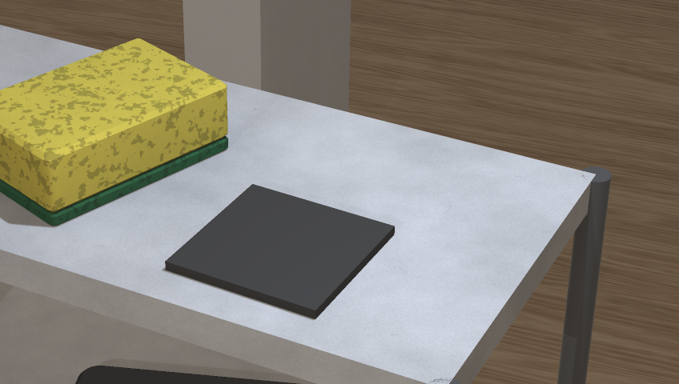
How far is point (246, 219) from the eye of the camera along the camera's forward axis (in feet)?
2.119

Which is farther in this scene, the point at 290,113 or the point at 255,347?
the point at 290,113

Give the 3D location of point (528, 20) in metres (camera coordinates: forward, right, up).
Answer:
(3.290, 0.390, 0.354)

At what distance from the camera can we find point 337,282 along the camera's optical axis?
609 millimetres

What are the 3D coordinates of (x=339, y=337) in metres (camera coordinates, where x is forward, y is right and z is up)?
(0.586, 0.000, -0.053)

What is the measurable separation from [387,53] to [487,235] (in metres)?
2.521

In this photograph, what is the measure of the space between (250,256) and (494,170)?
12.7cm

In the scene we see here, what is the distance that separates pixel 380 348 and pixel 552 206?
0.124 meters

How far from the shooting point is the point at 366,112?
9.650 feet

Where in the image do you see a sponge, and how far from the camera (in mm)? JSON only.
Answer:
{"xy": [106, 129], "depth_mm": 648}

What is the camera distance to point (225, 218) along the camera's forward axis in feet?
2.121

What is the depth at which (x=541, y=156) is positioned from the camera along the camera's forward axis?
281.4 cm

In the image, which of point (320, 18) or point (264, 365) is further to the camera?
point (320, 18)

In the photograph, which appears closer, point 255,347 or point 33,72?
point 255,347

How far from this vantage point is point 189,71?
2.272 feet

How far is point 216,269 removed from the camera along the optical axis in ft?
2.018

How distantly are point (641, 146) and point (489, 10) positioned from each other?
0.609m

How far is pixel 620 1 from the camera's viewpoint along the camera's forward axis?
3378 millimetres
